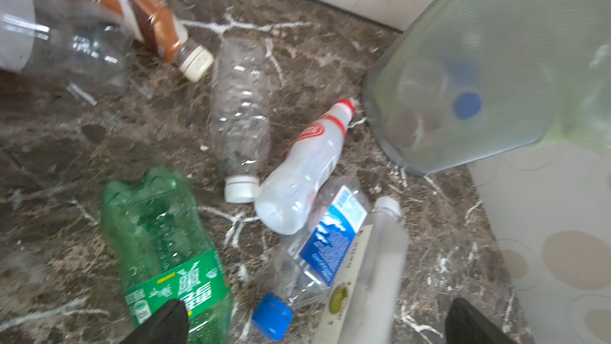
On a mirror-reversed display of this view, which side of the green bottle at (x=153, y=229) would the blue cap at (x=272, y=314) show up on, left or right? Left
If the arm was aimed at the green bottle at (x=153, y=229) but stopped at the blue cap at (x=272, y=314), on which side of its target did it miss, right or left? Right
